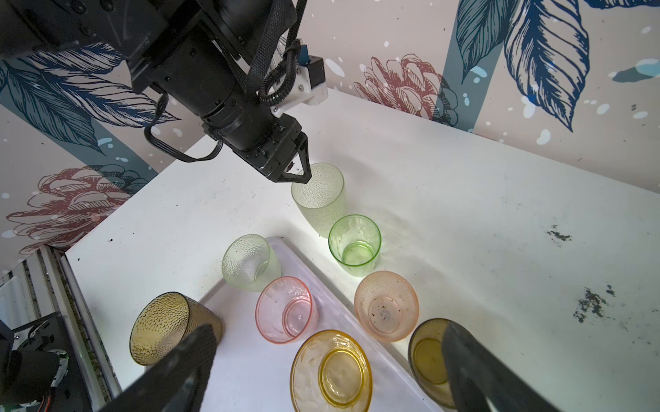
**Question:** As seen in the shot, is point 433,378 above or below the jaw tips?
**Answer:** In the shot, point 433,378 is below the jaw tips.

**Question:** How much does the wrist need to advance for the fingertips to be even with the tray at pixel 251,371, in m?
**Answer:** About 0.132 m.

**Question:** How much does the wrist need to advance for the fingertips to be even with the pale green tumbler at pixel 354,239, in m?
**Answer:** About 0.263 m.

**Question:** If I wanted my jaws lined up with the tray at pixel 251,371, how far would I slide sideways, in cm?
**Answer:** That's 10.8 cm left.

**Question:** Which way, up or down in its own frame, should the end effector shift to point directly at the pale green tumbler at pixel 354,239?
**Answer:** It's down in the gripper's frame.

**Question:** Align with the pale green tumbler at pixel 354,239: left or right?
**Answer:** Right.

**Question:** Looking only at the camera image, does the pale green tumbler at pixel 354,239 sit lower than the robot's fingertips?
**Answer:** No.

